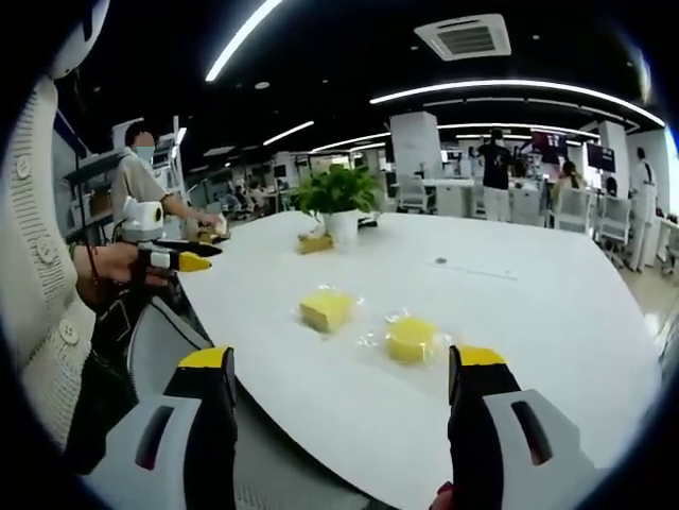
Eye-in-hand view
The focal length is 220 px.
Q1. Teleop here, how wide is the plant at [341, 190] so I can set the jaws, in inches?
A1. I'd say 7.2 in.

